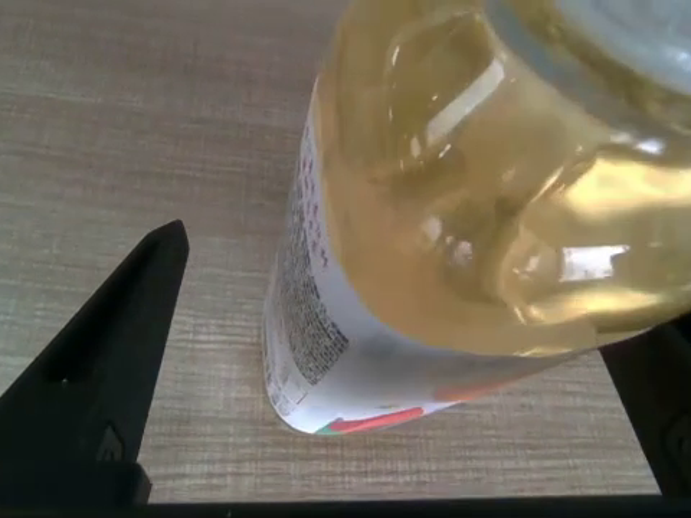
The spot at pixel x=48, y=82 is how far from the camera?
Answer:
20.1 cm
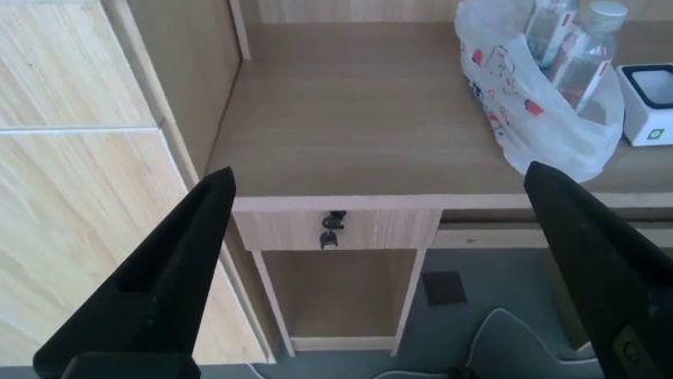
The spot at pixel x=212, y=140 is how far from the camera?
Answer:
52.4 cm
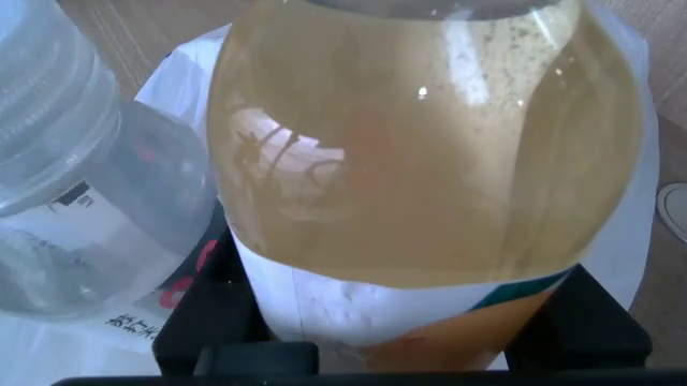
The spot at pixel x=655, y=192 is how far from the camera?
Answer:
24.2 cm
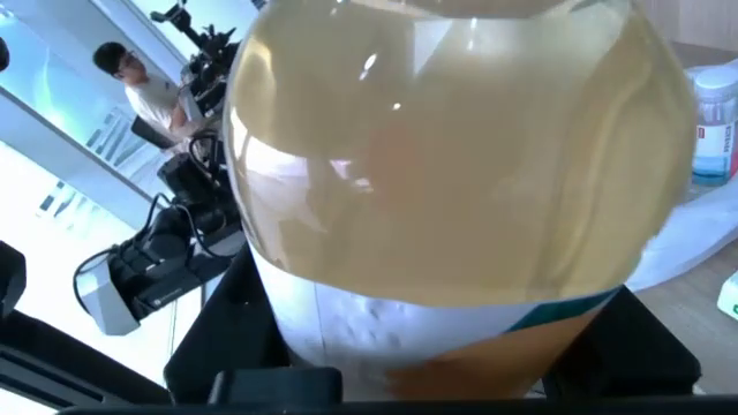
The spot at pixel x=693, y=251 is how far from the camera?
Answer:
42.9 cm
